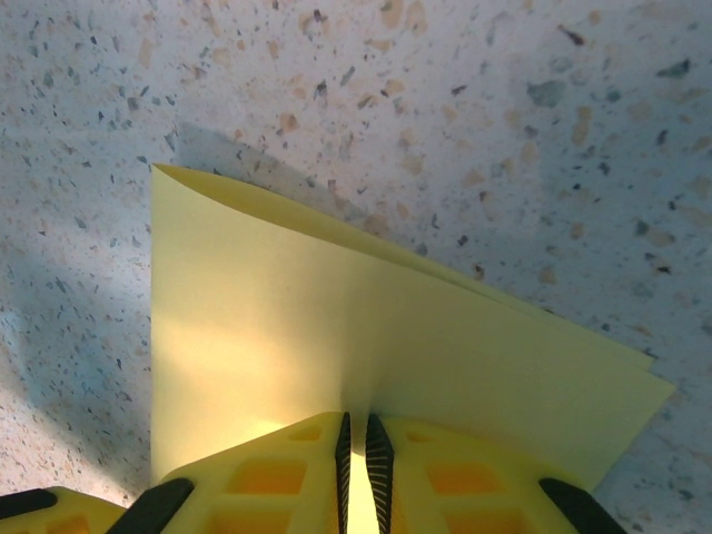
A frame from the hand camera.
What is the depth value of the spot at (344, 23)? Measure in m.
about 0.069 meters
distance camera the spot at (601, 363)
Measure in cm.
about 6.6 centimeters
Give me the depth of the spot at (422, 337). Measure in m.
about 0.078 meters
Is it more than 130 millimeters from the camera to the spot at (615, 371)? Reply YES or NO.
NO
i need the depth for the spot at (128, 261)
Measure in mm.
about 112 millimeters
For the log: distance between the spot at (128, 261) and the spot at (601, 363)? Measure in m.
about 0.108 meters
